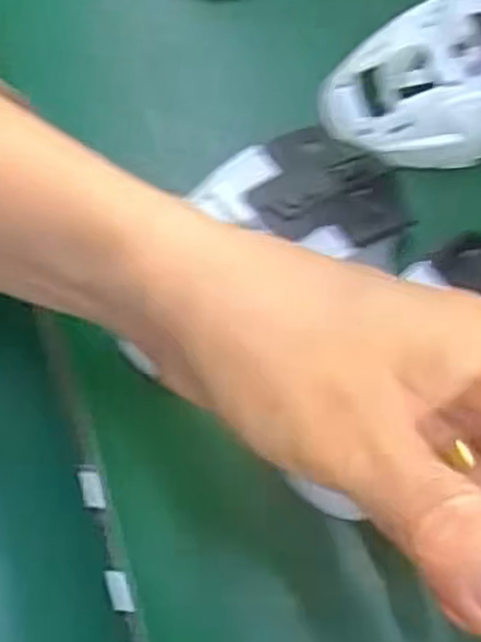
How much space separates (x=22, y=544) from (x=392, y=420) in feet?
0.51

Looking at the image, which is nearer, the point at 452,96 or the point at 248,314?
the point at 248,314

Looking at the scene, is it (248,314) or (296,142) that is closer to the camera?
(248,314)

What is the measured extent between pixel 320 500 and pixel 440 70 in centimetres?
16.7

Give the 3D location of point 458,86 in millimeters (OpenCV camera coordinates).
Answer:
(83, -89, 311)

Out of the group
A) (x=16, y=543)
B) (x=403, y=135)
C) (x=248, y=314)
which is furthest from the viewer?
(x=403, y=135)

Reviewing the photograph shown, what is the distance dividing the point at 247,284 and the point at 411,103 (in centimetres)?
15.8

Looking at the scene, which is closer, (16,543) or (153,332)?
(153,332)

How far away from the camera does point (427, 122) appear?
31.6cm

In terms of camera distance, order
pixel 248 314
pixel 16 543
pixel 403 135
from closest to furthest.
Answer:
pixel 248 314 < pixel 16 543 < pixel 403 135

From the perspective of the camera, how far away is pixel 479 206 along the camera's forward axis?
0.32 meters

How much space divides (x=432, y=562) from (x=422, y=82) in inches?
8.30

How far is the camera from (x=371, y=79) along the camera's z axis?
33.0 centimetres

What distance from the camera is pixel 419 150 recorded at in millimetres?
323

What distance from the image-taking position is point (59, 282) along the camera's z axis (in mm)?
231

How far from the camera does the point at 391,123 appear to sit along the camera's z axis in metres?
0.32

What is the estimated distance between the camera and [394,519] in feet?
0.56

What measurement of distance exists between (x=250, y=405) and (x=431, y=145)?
0.17 m

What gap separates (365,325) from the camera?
0.19 m

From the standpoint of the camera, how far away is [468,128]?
31.4cm

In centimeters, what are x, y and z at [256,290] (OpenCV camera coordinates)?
(0.4, -0.7, 19.0)

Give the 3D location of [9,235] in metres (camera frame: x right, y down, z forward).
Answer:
(-0.063, -0.023, 0.228)
